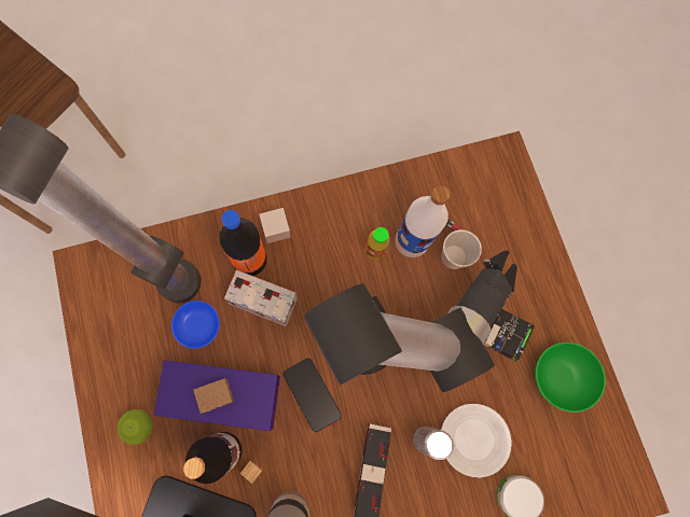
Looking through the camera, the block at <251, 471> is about 1.12 metres away.
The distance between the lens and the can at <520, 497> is 1.13 metres.
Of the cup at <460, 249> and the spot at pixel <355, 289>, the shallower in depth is the spot at pixel <355, 289>.
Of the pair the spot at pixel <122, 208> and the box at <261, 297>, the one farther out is the spot at pixel <122, 208>.
